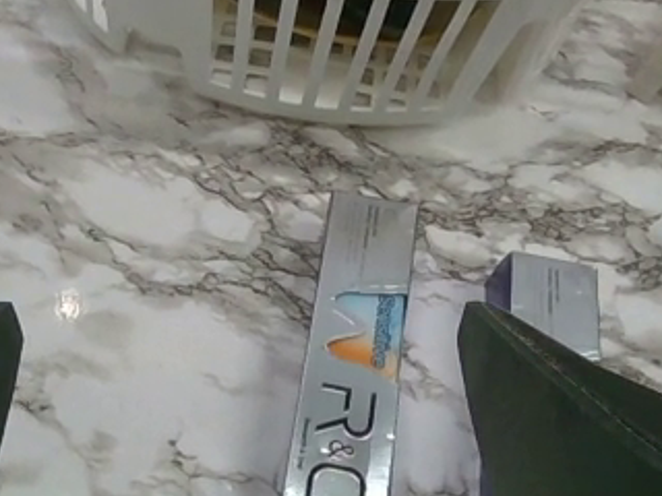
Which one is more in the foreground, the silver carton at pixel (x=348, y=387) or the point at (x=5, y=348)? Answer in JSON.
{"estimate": "point at (x=5, y=348)"}
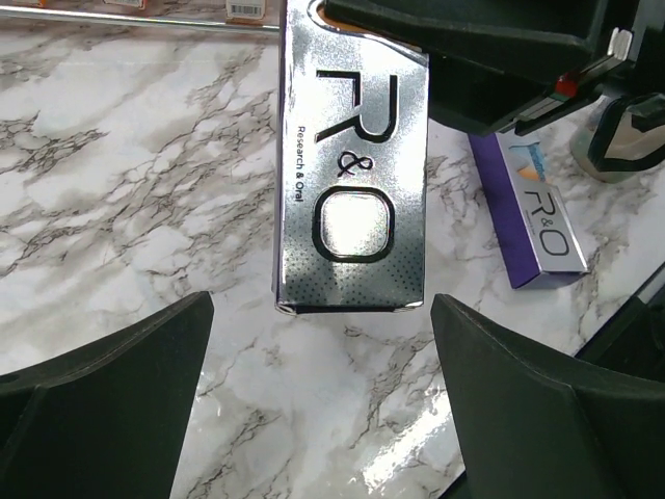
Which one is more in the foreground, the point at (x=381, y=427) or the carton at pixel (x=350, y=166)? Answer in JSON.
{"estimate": "carton at pixel (x=350, y=166)"}
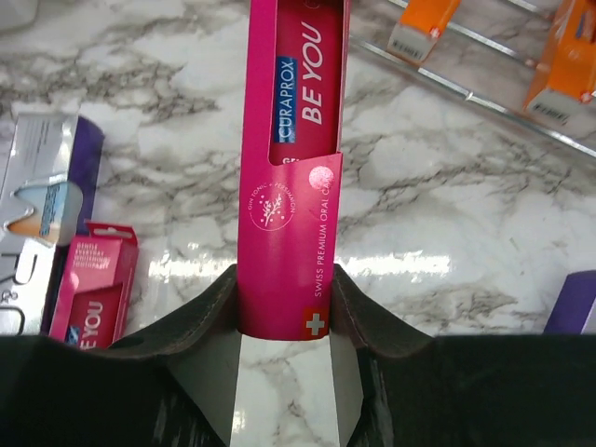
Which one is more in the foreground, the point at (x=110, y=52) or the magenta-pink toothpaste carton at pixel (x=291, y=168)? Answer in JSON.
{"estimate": "magenta-pink toothpaste carton at pixel (x=291, y=168)"}
